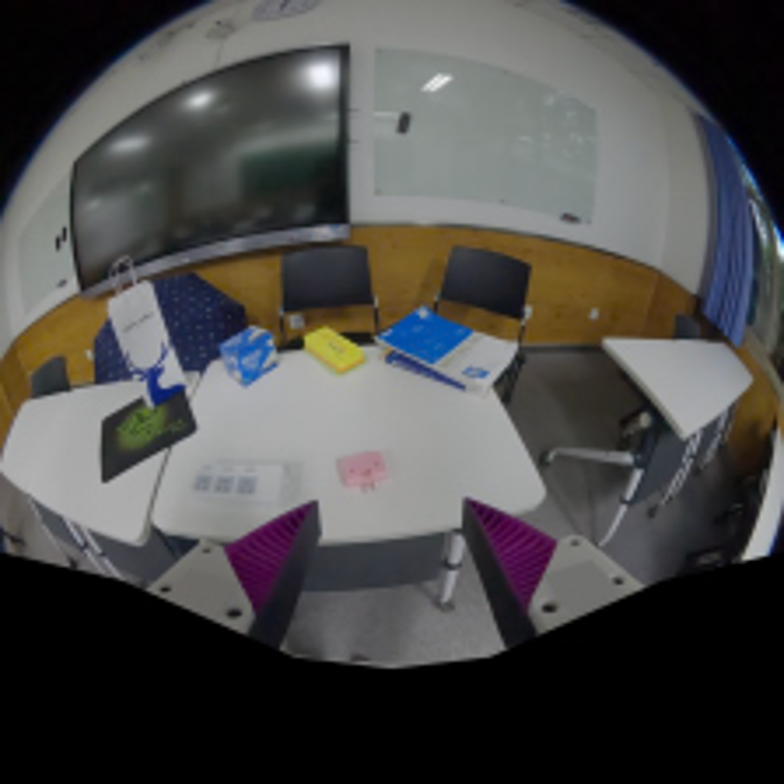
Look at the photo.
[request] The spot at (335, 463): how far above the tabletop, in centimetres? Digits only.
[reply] 0
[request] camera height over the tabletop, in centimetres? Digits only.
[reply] 46
